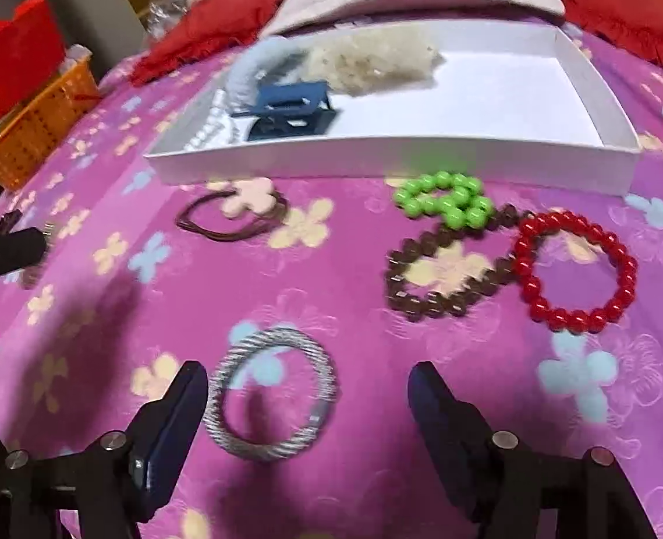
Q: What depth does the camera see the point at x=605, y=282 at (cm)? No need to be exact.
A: 13
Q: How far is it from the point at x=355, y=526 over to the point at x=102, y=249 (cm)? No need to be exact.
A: 26
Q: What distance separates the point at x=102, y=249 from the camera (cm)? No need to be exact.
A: 25
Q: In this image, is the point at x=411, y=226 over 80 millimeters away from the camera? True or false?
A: true
